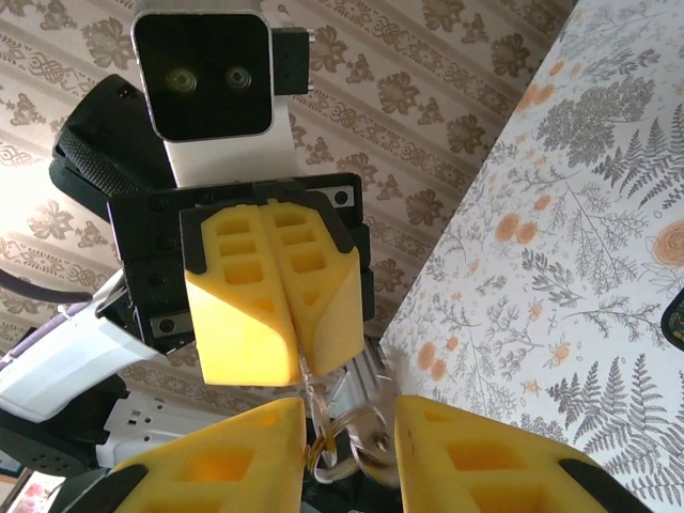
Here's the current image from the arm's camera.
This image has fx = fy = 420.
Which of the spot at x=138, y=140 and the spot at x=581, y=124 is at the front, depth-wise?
The spot at x=138, y=140 is nearer the lens.

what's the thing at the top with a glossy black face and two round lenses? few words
a dual-lens camera module

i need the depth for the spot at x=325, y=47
That's 63.5 centimetres.

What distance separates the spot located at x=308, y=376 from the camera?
I'd estimate 10.0 centimetres.

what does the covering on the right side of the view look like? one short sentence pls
It's a pale surface printed with grey ferns and leafy sprigs plus some orange flowers.

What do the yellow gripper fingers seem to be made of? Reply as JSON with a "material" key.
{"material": "plastic"}

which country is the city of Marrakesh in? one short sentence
Marrakesh is in Morocco.

